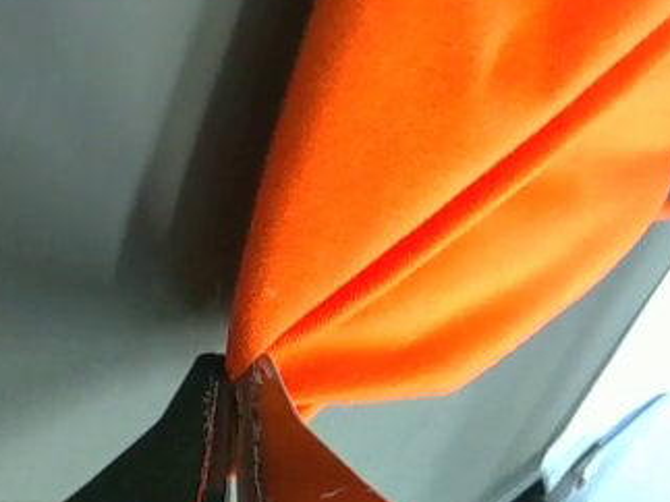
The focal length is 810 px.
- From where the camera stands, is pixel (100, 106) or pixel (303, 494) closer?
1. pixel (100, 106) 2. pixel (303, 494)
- 2
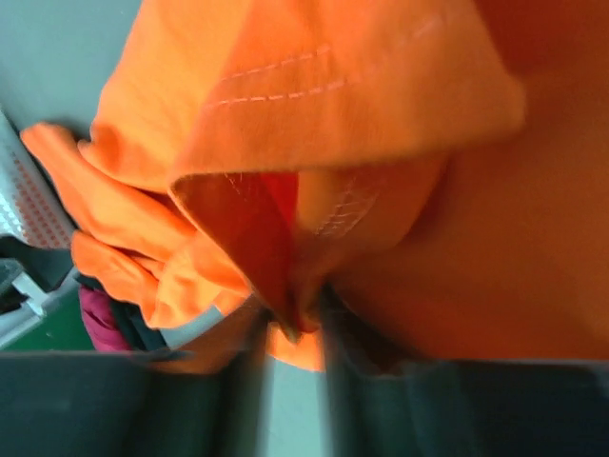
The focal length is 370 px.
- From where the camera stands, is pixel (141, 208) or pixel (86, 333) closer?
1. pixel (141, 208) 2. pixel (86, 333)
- 1
